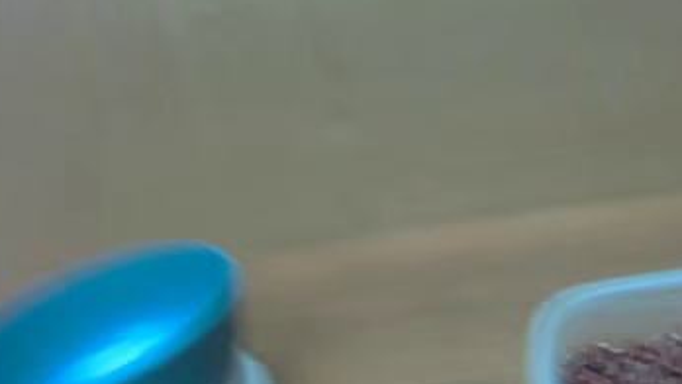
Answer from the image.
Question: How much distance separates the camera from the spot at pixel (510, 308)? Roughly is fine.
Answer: about 459 mm

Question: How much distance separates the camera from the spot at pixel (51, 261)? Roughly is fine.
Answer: about 785 mm

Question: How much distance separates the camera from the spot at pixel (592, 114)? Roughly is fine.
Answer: about 564 mm

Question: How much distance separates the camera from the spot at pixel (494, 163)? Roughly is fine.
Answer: about 605 mm

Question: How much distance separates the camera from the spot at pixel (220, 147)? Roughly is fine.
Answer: about 675 mm

